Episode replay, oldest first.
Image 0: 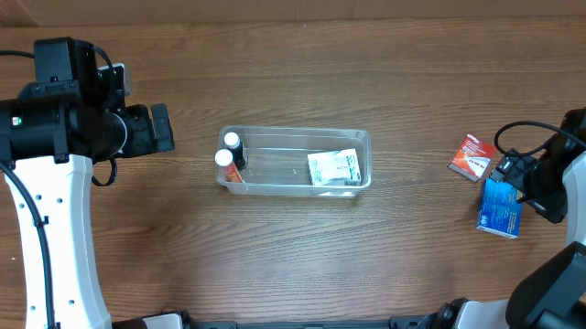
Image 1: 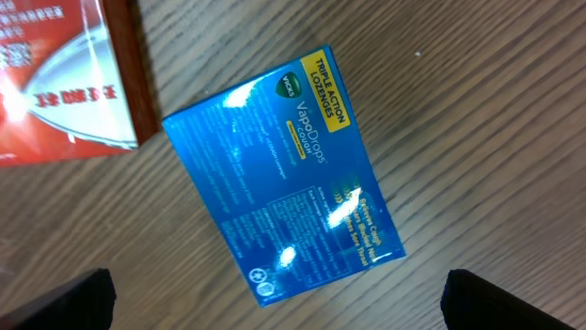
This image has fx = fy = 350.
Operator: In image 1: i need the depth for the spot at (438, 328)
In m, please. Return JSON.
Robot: {"result_m": 0.231}
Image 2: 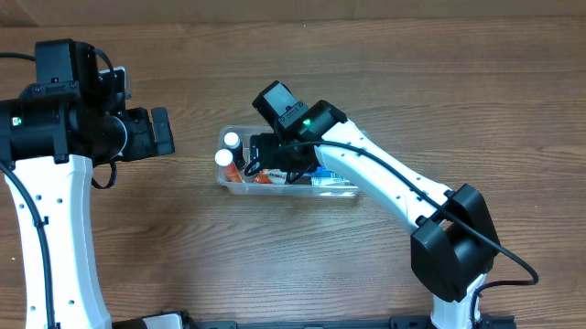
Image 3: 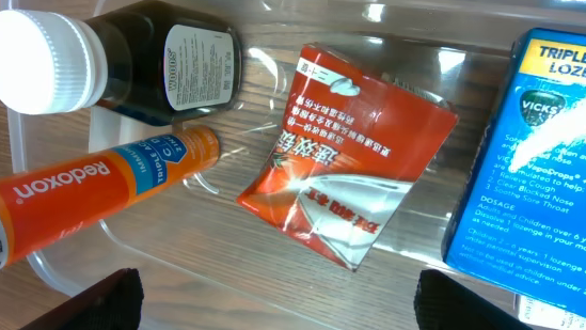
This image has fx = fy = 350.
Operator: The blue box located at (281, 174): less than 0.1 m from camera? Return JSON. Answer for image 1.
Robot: {"result": false}
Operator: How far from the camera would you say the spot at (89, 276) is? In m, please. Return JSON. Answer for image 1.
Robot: {"result_m": 0.083}
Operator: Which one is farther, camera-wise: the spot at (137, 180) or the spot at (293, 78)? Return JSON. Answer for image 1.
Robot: {"result": "spot at (137, 180)"}
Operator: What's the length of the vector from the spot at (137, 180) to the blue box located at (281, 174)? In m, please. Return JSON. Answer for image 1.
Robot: {"result_m": 0.085}
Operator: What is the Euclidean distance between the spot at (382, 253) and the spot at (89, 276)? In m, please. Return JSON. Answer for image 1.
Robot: {"result_m": 0.136}
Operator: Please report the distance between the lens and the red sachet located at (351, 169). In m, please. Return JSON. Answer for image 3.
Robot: {"result_m": 0.153}
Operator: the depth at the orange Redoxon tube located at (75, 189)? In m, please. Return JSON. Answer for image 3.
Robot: {"result_m": 0.117}
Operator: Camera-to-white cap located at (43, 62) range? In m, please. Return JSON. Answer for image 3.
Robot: {"result_m": 0.091}
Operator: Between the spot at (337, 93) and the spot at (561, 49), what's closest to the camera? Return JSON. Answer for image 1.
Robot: {"result": "spot at (337, 93)"}
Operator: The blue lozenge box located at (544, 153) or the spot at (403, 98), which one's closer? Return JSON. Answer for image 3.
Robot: {"result": "blue lozenge box located at (544, 153)"}
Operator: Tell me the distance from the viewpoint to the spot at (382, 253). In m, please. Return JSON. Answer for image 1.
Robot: {"result_m": 0.179}
